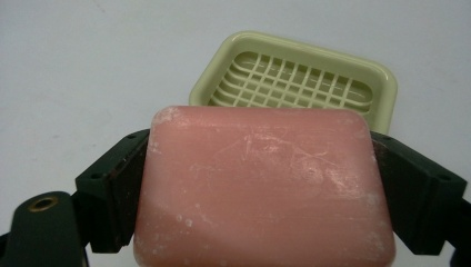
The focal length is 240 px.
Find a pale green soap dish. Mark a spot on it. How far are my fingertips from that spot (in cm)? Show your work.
Where the fingertips would meet: pixel (254, 147), depth: about 11.2 cm
Pale green soap dish: pixel (267, 71), depth: about 18.3 cm
Ahead = object depth - fingertip depth = 18.3 - 11.2 = 7.1 cm
Right of the fingertips: about 1.5 cm
Down from the fingertips: about -5.3 cm
Distance = sqrt(ahead^2 + right^2 + down^2) = sqrt(7.1^2 + 1.5^2 + (-5.3)^2) = 9.0 cm
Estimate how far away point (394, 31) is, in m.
0.21
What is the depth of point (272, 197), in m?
0.07
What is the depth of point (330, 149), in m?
0.07
